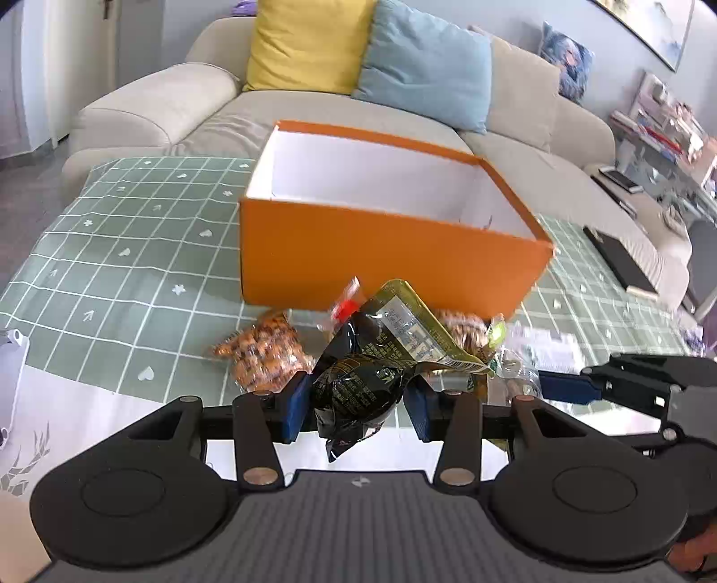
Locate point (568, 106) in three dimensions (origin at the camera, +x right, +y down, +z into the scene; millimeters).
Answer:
(931, -865, 1092)

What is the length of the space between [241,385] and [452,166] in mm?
391

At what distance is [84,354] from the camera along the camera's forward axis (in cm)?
22.7

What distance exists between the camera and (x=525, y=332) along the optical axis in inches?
13.76

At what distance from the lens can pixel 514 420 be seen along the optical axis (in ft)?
0.280

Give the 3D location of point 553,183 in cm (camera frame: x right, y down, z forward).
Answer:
(54.6, -32.8, 79.2)

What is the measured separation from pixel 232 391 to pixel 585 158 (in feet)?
5.452

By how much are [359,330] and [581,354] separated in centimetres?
34.4

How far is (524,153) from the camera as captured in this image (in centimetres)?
91.4

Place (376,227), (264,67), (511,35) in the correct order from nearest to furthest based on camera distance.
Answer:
1. (376,227)
2. (264,67)
3. (511,35)

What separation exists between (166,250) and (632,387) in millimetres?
439

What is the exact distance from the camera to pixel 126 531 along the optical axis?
0.119 ft

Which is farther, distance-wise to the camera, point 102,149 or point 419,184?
point 102,149

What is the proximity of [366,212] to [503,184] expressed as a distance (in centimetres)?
24.0

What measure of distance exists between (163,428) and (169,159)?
22.80 inches

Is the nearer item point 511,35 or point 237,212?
point 237,212

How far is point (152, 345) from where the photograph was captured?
0.255 metres

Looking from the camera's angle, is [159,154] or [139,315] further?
[159,154]

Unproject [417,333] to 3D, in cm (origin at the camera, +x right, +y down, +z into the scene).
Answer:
(2.8, 1.7, 16.3)

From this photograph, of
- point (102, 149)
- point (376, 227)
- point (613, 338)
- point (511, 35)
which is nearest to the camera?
point (376, 227)

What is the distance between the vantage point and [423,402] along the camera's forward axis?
0.110m

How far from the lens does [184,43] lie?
0.971 m

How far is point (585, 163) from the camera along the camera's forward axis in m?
1.208
